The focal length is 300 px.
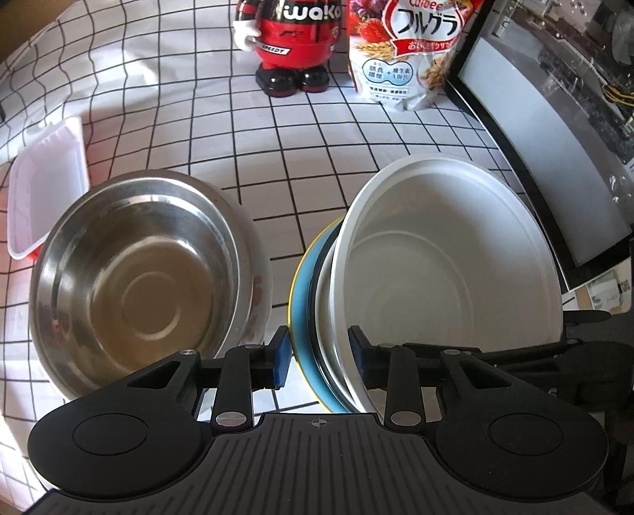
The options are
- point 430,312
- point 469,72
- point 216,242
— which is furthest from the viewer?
point 469,72

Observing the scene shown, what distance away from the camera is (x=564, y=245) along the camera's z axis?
251 millimetres

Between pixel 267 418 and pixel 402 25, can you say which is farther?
pixel 402 25

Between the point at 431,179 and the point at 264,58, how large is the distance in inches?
10.74

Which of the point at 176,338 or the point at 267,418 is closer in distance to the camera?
the point at 267,418

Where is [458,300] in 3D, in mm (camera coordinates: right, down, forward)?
(87, 25, 170)

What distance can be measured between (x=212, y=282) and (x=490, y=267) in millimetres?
192

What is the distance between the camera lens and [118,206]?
191 millimetres

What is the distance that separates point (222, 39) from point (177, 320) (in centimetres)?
34.6

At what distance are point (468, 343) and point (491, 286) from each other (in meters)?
0.039

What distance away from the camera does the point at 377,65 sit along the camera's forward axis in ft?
0.923

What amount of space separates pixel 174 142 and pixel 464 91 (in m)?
0.406

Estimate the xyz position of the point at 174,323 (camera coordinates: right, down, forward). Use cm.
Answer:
(-10.8, 4.7, 20.3)

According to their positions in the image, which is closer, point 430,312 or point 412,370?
point 412,370

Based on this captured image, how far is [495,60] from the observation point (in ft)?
0.927

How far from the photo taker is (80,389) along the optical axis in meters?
0.141

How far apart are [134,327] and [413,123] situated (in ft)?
1.258

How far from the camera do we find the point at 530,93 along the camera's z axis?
251 mm

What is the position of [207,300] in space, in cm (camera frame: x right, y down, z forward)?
(-8.3, 2.9, 21.2)

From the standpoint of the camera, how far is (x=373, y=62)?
278mm

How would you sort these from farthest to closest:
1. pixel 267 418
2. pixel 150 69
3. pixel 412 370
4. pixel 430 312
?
pixel 150 69 → pixel 430 312 → pixel 412 370 → pixel 267 418

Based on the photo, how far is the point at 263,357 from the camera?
0.327ft

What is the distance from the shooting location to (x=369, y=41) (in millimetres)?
253
